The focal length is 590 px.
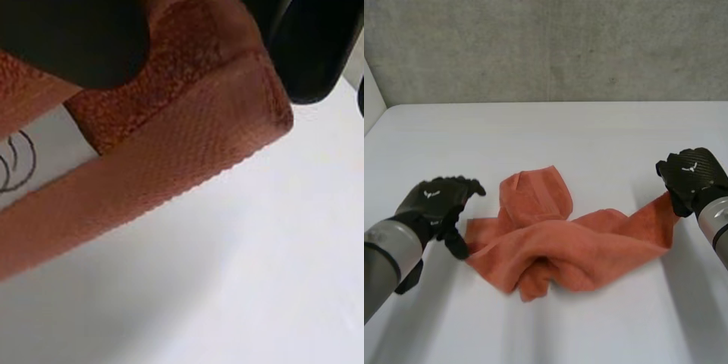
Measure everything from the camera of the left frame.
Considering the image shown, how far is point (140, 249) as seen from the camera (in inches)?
9.77

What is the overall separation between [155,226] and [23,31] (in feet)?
0.62

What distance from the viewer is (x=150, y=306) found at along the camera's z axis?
234 millimetres

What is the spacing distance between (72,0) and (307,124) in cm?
41.7

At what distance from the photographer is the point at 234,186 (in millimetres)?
330

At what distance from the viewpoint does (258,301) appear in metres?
0.28

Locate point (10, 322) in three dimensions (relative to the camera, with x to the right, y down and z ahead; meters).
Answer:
(-0.053, 0.043, 0.190)

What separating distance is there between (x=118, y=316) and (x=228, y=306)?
61 millimetres

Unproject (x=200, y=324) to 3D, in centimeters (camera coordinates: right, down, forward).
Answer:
(0.8, 5.7, 24.6)

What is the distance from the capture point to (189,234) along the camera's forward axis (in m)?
0.28

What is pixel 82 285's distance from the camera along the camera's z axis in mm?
218

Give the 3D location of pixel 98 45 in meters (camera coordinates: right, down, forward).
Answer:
(-0.012, -0.019, 0.083)

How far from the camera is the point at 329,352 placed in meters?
0.29

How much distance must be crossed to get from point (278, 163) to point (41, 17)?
317 millimetres

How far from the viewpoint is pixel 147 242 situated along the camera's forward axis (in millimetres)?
254

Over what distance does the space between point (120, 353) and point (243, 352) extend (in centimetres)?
6.4

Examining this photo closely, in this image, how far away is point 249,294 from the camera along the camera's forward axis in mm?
280
